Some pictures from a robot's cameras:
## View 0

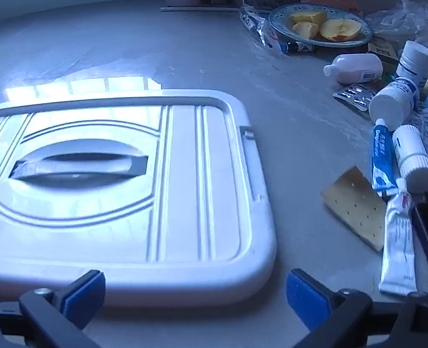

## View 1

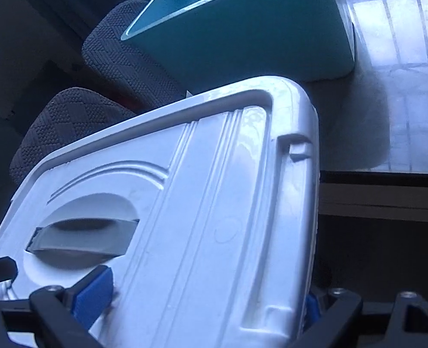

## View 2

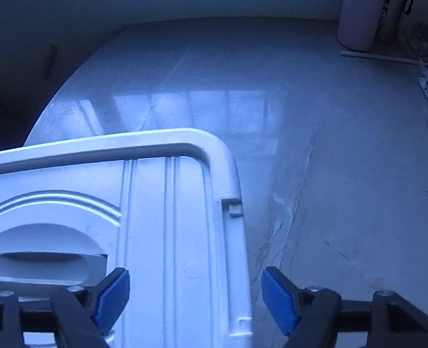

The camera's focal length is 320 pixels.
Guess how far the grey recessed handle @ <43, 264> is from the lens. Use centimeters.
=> Approximately 20.5 cm.
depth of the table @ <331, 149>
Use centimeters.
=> The camera is 47.5 cm from the table @ <331, 149>.
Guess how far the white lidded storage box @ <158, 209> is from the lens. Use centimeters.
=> The camera is 23.2 cm from the white lidded storage box @ <158, 209>.
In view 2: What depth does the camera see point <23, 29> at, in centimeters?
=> Point <23, 29> sits about 67.4 cm away.
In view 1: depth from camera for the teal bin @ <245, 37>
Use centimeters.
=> About 36.3 cm from the camera.
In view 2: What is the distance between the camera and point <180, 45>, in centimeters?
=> Point <180, 45> sits about 64.1 cm away.
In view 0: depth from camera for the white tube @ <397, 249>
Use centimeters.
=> I'd estimate 22.8 cm.
